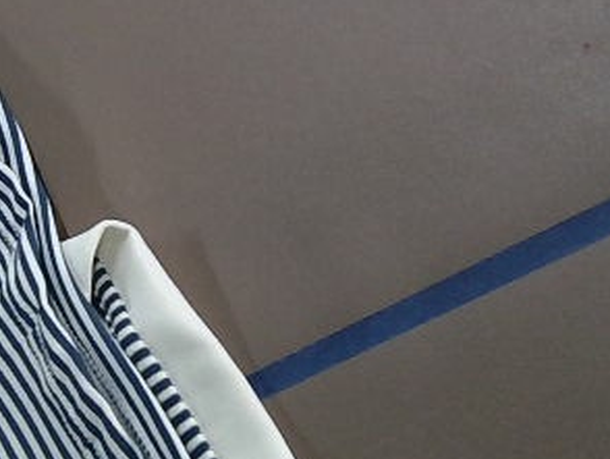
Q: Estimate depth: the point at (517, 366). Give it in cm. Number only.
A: 28.9
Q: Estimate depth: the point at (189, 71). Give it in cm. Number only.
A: 36.7
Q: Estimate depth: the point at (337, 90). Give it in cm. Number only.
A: 33.9
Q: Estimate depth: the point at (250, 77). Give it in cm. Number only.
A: 35.4
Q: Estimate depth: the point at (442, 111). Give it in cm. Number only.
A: 32.2
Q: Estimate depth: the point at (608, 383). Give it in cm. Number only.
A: 27.9
